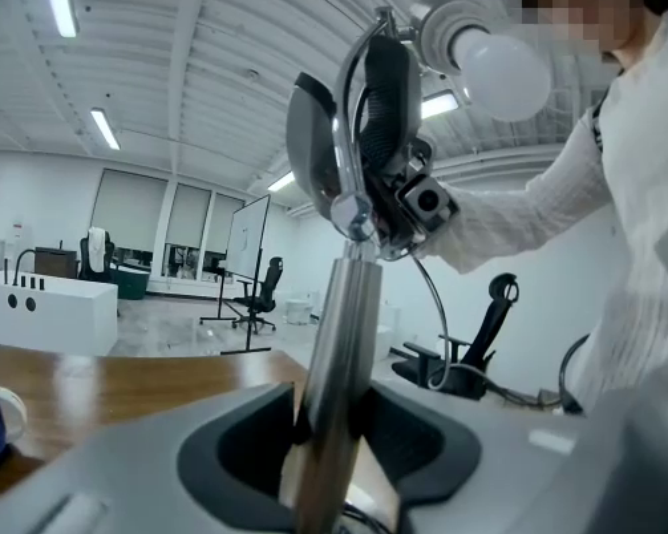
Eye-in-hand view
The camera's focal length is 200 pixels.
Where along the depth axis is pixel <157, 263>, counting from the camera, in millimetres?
It's about 3083 mm away.
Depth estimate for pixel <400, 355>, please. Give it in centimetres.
That's 253.8 cm.
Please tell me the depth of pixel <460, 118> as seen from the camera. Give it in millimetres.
Depth: 1677 mm.
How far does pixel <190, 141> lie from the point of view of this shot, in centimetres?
The depth is 251.7 cm.
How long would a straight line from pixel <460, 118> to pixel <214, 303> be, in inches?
roughly 185.5 in
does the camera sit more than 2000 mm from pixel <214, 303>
Yes.
